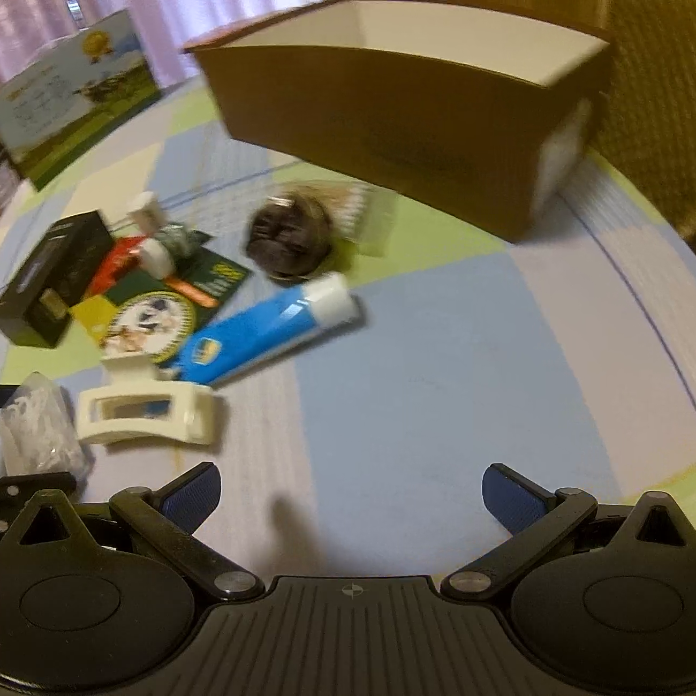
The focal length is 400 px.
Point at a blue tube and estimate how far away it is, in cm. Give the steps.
Location: (286, 320)
Edge pixels: (251, 307), (273, 355)
Size in pixels = sqrt((273 - 251)^2 + (355 - 307)^2) = 53 px
True size ≈ 3.1 cm
Depth = focal length * true size / size in pixels = 400 * 3.1 / 53 = 23.4 cm
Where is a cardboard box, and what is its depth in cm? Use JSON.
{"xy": [470, 110], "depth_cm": 18.2}
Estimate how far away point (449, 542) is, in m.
0.17
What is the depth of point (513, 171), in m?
0.20
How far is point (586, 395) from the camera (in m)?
0.19
